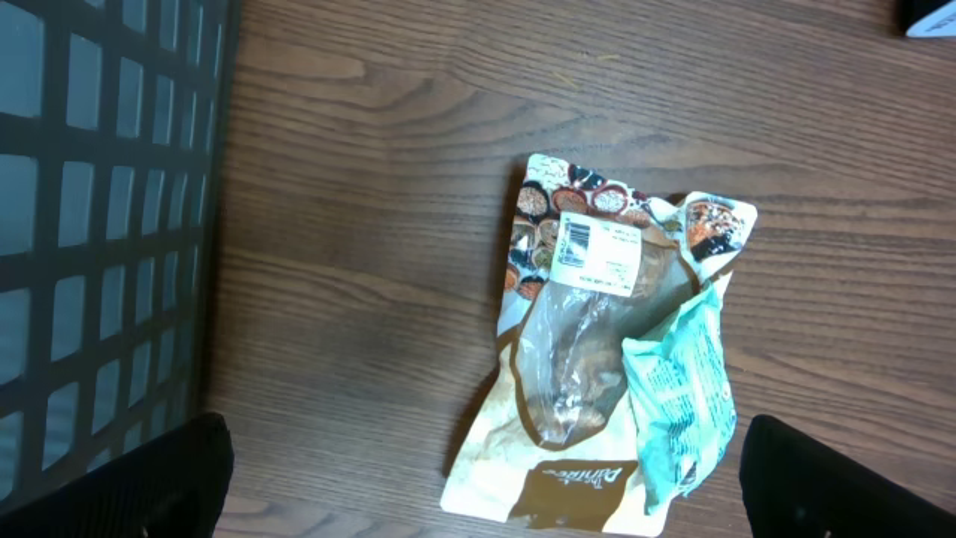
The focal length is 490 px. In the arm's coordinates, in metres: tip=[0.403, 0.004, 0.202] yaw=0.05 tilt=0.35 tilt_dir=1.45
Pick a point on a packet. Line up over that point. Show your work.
Packet: pixel (602, 431)
Going straight down, the gripper lands at: (458, 287)
Offset right in the picture ≈ 0.087 m
Offset up in the picture ≈ -0.083 m
Picture right, in the arm's axes = (cos(yaw), sin(yaw)) = (cos(0.05), sin(0.05)) = (0.999, 0.050)
Picture up, in the arm's axes = (-sin(yaw), cos(yaw)) = (-0.050, 0.999)
Move = offset right * picture right + offset up * picture up = 0.087 * (0.999, 0.050) + (-0.083) * (-0.050, 0.999) = (0.091, -0.079) m
New position = tip + move = (0.403, 0.004) + (0.091, -0.079) = (0.494, -0.075) m
Distance to move = sqrt(0.091^2 + (-0.079)^2) = 0.121 m
Lined up before moving (within 0.02 m)? 0.121 >= 0.02, so no
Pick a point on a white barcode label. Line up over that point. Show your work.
White barcode label: pixel (595, 263)
Going straight down, the gripper lands at: (458, 287)
Offset right in the picture ≈ 0.076 m
Offset up in the picture ≈ 0.018 m
Picture right, in the arm's axes = (cos(yaw), sin(yaw)) = (cos(0.05), sin(0.05)) = (0.999, 0.050)
Picture up, in the arm's axes = (-sin(yaw), cos(yaw)) = (-0.050, 0.999)
Move = offset right * picture right + offset up * picture up = 0.076 * (0.999, 0.050) + 0.018 * (-0.050, 0.999) = (0.075, 0.022) m
New position = tip + move = (0.403, 0.004) + (0.075, 0.022) = (0.478, 0.026) m
Distance to move = sqrt(0.075^2 + 0.022^2) = 0.078 m
Lined up before moving (within 0.02 m)? 0.078 >= 0.02, so no
